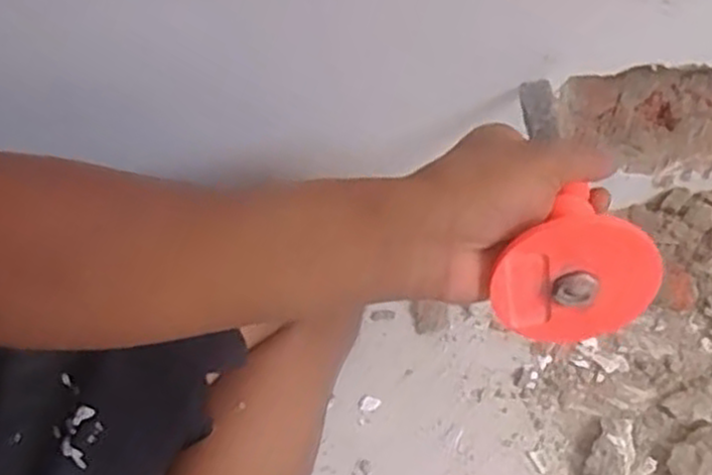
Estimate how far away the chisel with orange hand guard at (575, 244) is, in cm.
42.4
